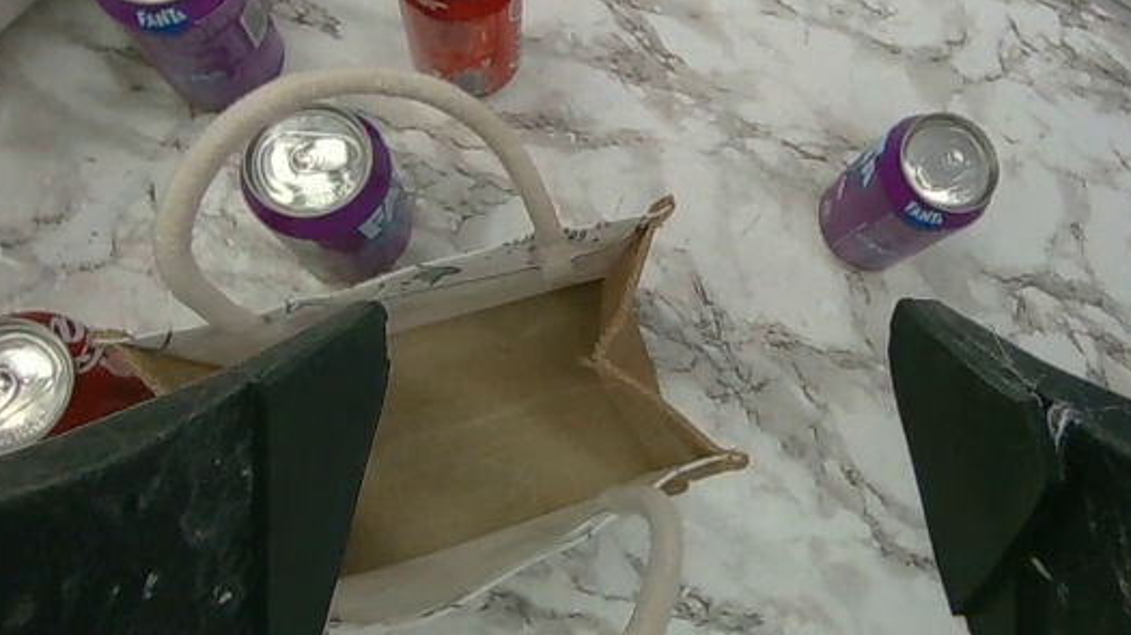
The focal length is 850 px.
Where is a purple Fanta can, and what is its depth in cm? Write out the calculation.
Pixel: (925, 181)
Opposite edges: (881, 142), (934, 240)
Apparent size = sqrt((934 - 881)^2 + (240 - 142)^2) = 111 px
Real size: about 5.8 cm
Depth = focal length * real size / apparent size = 850 * 5.8 / 111 = 44.4 cm
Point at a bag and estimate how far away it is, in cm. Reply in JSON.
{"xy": [528, 429], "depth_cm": 45.8}
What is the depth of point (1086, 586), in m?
0.082
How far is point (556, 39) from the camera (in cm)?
53.5
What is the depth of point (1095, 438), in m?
0.083
